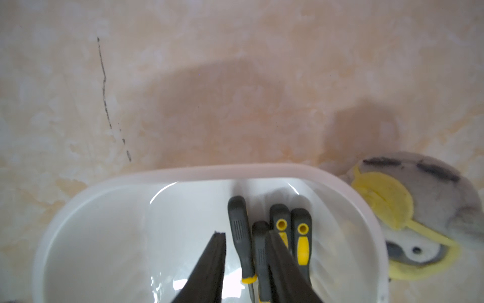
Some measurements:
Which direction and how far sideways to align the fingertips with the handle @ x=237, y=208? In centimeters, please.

left by 0.5 cm

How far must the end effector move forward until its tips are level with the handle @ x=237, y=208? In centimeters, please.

~3.1 cm

